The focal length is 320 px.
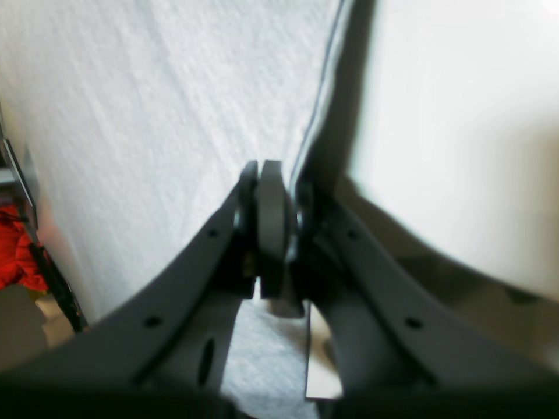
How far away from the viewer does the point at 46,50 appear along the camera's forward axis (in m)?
0.343

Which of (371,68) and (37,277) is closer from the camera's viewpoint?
(371,68)

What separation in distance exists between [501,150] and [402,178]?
28mm

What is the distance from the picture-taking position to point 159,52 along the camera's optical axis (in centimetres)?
18.0

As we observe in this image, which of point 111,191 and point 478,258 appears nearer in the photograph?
point 478,258

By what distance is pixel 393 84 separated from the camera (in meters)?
0.096

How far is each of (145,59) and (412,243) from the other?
0.184m

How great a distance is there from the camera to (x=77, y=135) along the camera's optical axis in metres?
0.354

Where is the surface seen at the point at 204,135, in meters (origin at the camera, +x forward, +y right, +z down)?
(0.173, -0.040, -0.040)

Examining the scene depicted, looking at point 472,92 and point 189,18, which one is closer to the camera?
point 472,92

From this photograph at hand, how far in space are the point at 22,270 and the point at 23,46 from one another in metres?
1.560

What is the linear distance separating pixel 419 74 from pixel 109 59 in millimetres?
227

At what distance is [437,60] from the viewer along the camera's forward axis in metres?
0.086

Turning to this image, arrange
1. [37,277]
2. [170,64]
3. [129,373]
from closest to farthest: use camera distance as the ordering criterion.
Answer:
[129,373] < [170,64] < [37,277]

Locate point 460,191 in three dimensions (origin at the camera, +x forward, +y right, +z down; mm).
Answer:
(92, 53, -5)

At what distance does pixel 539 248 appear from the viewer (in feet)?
0.271

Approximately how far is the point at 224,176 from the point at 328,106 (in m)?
0.079

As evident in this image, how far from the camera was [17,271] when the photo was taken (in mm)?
1561

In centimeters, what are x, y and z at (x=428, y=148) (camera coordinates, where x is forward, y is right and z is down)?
(9.4, 4.4, -1.8)

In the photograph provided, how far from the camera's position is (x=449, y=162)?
91 mm

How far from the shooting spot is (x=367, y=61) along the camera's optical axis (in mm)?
99

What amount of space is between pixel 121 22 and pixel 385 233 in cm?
20.7

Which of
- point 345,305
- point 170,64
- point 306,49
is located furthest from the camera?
point 170,64
